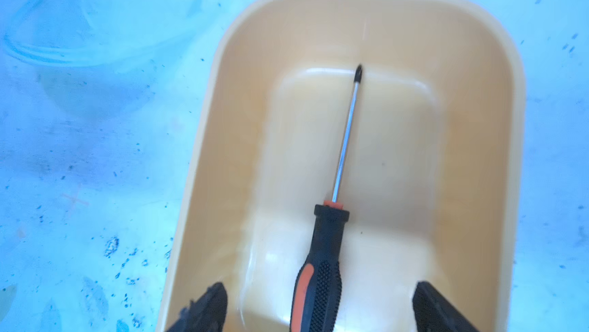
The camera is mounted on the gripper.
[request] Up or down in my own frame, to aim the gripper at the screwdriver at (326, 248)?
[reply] Down
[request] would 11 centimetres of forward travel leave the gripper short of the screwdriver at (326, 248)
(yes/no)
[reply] No
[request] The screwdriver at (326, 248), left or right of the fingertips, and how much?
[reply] Right: 0.4 centimetres
